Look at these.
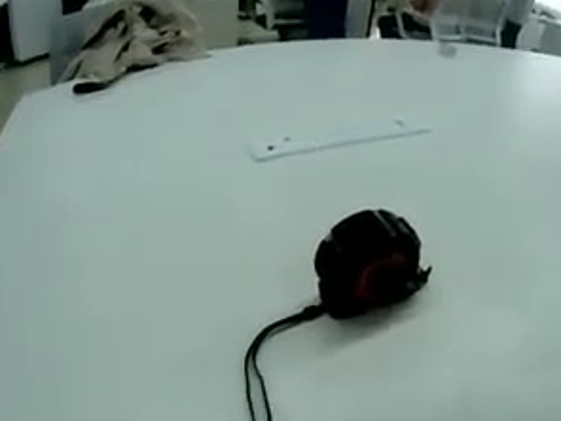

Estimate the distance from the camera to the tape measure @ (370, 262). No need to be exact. Looking through the camera, the tape measure @ (370, 262) is about 30 centimeters away.
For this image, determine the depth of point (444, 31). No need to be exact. Point (444, 31) sits 284 centimeters from the camera.
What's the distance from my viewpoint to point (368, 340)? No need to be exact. Point (368, 340) sits 31 centimeters from the camera.
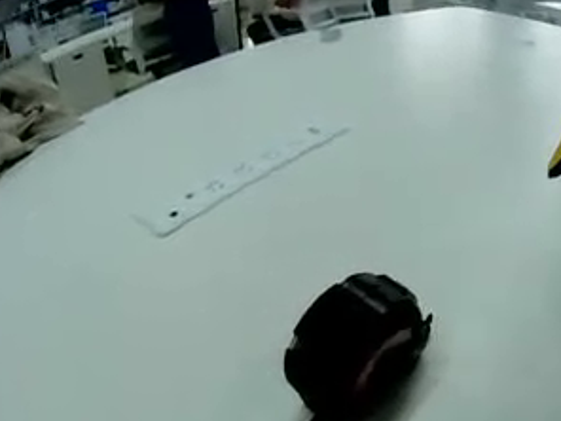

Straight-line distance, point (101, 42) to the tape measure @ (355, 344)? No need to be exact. The Euclidean distance from point (101, 42) to the tape measure @ (355, 344) measures 320 centimeters.
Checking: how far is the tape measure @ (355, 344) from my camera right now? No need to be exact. The camera is separated from the tape measure @ (355, 344) by 19 centimeters.
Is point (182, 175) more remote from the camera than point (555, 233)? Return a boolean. true
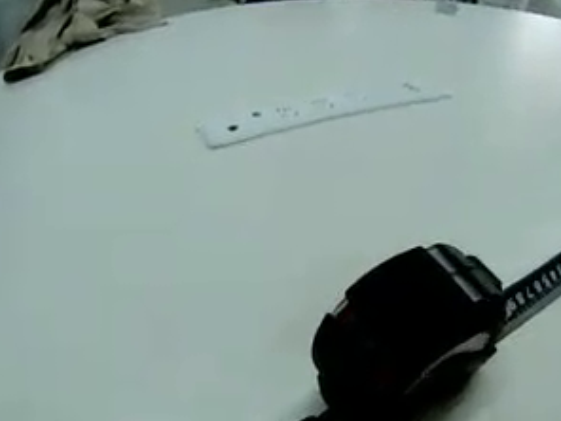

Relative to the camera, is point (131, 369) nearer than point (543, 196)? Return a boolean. true
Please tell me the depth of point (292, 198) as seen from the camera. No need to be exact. The camera sees point (292, 198) at a depth of 31 centimeters.
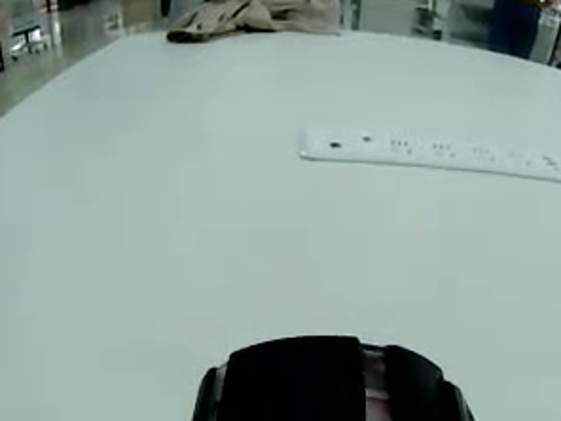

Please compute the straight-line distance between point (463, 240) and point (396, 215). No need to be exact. From point (463, 240) to point (396, 215) it is 5 centimeters.
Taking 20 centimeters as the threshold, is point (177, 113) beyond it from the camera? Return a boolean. true
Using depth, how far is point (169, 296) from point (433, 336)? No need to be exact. The distance from point (169, 296) to point (433, 336) is 15 centimeters.
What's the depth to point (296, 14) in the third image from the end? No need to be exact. From where the picture was taken, point (296, 14) in the third image from the end is about 283 centimeters away.
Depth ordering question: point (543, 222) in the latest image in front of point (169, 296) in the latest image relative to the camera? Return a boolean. false
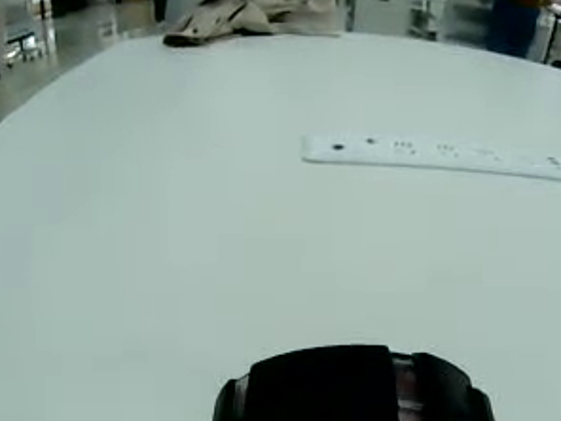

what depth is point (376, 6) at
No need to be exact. The z-distance from the camera to point (376, 6) is 266 centimeters.
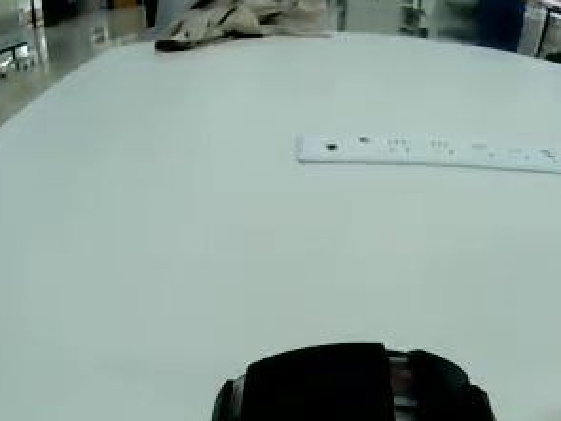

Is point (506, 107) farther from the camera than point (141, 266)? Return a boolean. true
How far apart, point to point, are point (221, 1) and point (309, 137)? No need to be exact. The actual distance between point (221, 1) and point (309, 137) is close to 73 centimeters.
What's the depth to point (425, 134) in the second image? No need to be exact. The estimated depth of point (425, 134) in the second image from the camera is 53 centimeters.
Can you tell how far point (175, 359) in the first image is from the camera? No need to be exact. Relative to the camera, point (175, 359) in the first image sits at a depth of 30 centimeters.
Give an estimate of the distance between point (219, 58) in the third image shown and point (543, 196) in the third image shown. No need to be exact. The Euclidean distance from point (219, 58) in the third image shown to point (543, 196) in the third image shown measures 47 centimeters.
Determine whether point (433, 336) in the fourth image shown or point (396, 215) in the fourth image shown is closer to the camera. Of point (433, 336) in the fourth image shown and point (396, 215) in the fourth image shown, the camera is closer to point (433, 336) in the fourth image shown.
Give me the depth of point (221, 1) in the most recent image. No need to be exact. The estimated depth of point (221, 1) in the most recent image from the camera is 91 centimeters.
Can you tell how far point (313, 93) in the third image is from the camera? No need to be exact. Looking through the camera, point (313, 93) in the third image is about 45 centimeters away.
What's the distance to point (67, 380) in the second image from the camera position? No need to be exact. In camera coordinates, point (67, 380) in the second image has a depth of 28 centimeters.
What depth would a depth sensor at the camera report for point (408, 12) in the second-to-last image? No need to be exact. Seen from the camera, point (408, 12) in the second-to-last image lies at a depth of 269 centimeters.
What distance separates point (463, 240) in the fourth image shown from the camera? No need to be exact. In camera coordinates, point (463, 240) in the fourth image shown has a depth of 26 centimeters.
